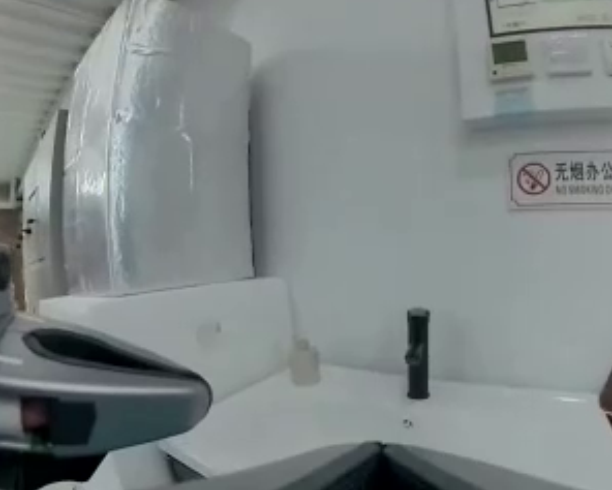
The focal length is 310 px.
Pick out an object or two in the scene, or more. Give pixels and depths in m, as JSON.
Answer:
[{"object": "bottle", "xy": [307, 364], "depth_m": 0.662}]

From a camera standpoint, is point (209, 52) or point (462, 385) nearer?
point (462, 385)

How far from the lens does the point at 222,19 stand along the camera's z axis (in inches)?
43.86

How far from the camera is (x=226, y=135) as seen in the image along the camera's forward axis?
806 mm

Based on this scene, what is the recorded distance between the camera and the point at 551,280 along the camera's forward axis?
461mm

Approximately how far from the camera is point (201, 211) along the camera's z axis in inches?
29.08

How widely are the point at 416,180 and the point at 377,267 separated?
21.1 centimetres

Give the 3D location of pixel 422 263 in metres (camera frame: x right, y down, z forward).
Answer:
(0.244, 0.036, 0.622)

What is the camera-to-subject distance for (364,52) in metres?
0.728

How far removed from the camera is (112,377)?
11.7cm

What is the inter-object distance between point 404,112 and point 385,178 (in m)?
0.157

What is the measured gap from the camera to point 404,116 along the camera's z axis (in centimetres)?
66.1

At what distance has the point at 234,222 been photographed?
2.657 ft

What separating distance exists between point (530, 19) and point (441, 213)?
448 mm

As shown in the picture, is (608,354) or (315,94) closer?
(608,354)

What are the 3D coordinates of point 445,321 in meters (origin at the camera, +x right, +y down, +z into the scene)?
(0.287, 0.156, 0.586)

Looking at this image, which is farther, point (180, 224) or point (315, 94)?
point (315, 94)

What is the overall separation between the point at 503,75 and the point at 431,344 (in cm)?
57.0
